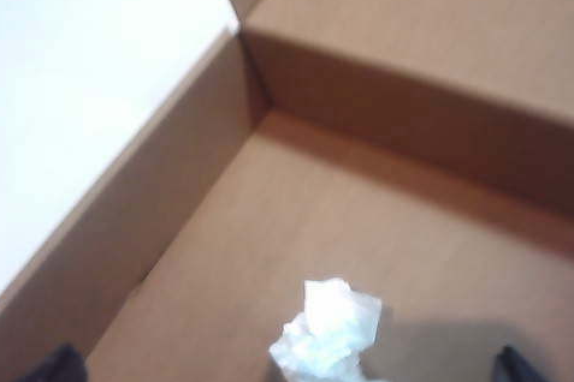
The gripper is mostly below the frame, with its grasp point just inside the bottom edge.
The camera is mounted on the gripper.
What's the fingertip-to-target distance if the target is the paper ball located at [339, 364] in cm? Roughly is fine. Leave out the unit.
10
